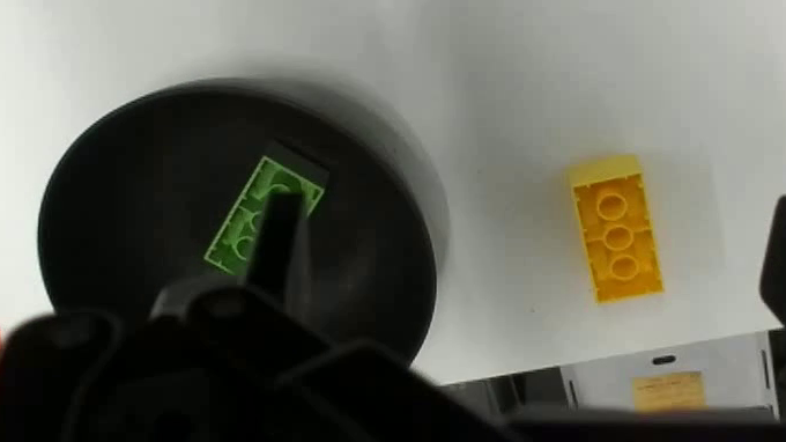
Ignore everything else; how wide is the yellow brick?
3.3 cm
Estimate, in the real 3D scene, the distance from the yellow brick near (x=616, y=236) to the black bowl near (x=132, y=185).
22.6 cm
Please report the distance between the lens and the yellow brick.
39.4 cm
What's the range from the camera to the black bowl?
39.5 cm
